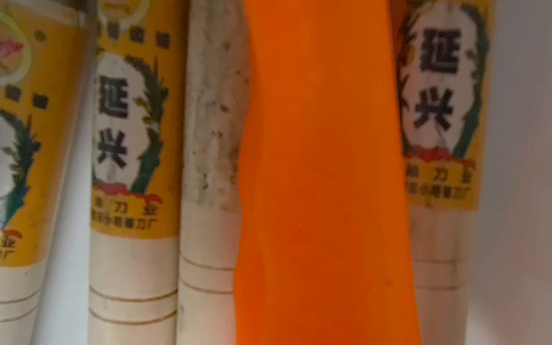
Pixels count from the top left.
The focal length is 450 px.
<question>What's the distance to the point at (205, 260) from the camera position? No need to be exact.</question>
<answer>5 inches</answer>
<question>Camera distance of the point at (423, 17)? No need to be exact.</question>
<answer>4 inches</answer>
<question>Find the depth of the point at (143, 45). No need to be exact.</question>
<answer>5 inches</answer>
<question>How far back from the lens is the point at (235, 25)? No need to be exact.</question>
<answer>4 inches</answer>
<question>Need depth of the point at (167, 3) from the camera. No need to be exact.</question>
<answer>5 inches</answer>
